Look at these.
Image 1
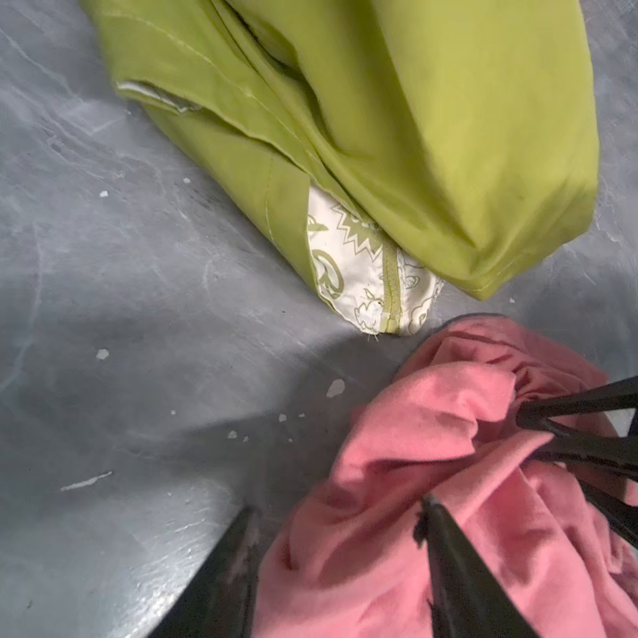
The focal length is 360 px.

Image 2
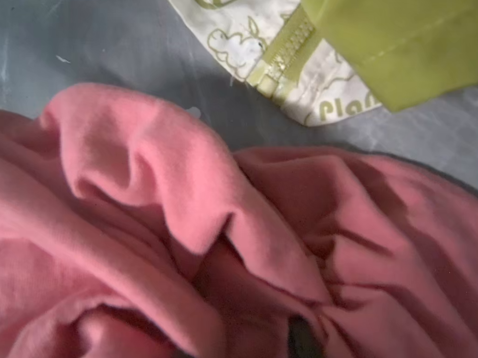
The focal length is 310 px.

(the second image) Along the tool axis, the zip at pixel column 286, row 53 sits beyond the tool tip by 80 mm.
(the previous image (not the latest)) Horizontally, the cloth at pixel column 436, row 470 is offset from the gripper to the right.
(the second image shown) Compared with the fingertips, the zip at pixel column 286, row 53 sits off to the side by 21 mm to the right.
